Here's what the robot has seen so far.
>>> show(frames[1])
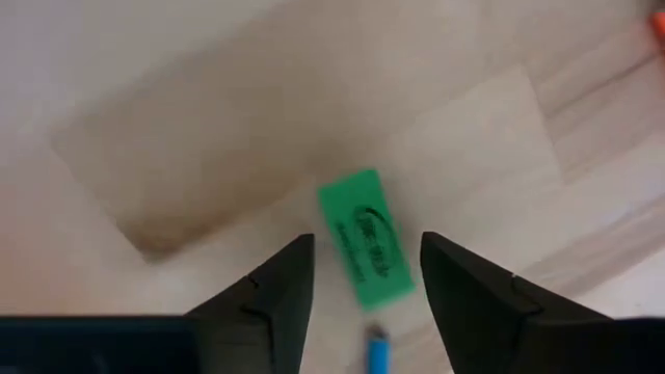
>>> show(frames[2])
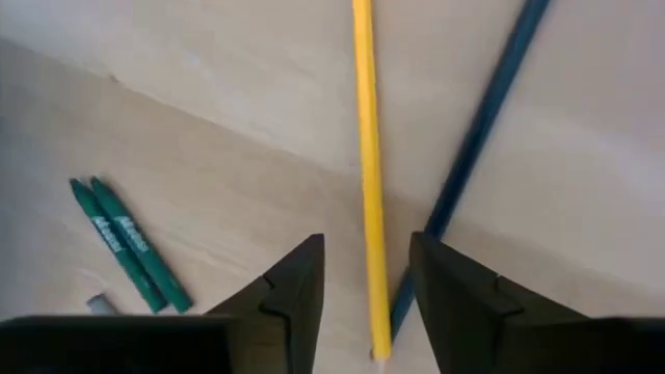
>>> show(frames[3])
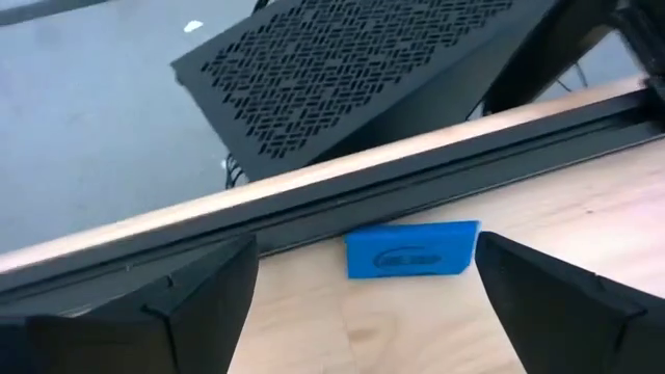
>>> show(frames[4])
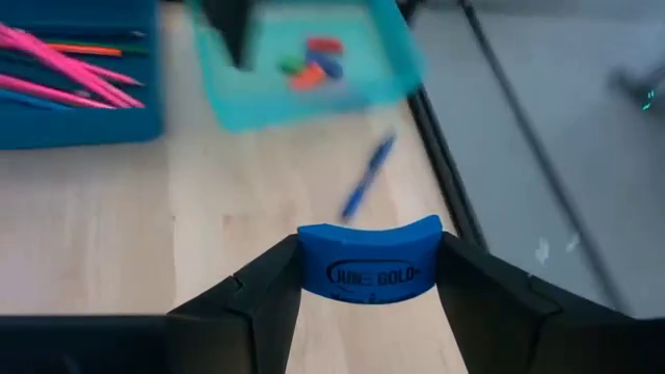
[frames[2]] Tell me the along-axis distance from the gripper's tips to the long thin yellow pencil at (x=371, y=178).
approx. 1 inch
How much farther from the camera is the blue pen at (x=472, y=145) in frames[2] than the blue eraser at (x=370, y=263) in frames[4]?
1 inch
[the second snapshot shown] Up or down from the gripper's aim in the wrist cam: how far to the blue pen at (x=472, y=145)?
up by 1 inch
